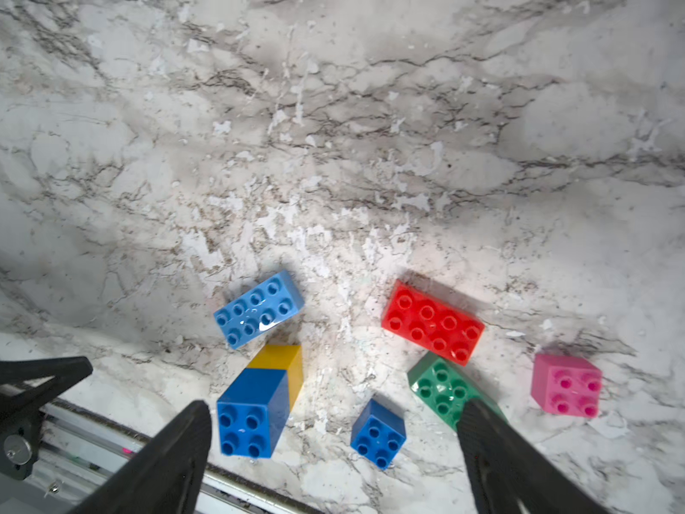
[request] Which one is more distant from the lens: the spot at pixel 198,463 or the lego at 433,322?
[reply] the lego at 433,322
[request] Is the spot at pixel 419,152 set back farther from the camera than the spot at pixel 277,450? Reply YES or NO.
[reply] NO
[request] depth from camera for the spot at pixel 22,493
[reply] approx. 0.280 m
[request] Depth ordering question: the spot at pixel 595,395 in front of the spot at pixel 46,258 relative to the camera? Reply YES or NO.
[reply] YES
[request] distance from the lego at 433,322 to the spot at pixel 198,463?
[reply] approx. 0.160 m
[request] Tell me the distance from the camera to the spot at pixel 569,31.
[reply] approx. 0.192 m
